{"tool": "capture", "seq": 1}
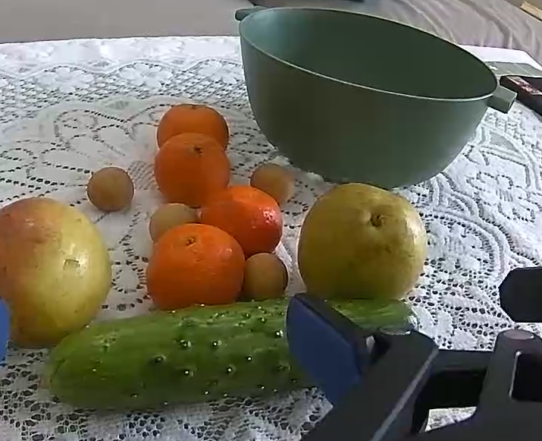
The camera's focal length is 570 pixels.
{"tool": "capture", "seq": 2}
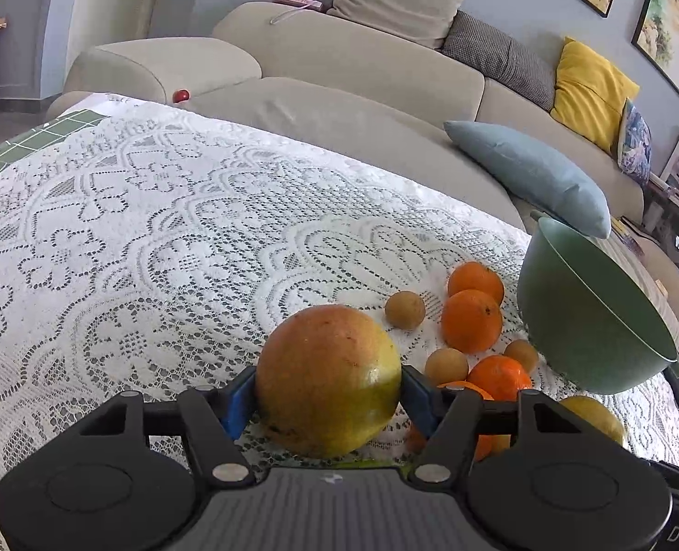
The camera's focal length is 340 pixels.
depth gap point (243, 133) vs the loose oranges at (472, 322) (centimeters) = 23
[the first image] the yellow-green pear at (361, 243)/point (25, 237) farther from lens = yellow-green pear at (361, 243)
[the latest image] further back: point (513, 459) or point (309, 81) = point (309, 81)
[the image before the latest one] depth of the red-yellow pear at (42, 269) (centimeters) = 21
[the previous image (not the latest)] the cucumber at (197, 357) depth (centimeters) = 21
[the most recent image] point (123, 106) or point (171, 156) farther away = point (123, 106)
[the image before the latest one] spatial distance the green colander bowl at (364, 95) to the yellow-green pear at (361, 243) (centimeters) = 11
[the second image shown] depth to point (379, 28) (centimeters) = 100
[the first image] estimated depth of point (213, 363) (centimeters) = 21
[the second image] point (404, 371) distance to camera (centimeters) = 13
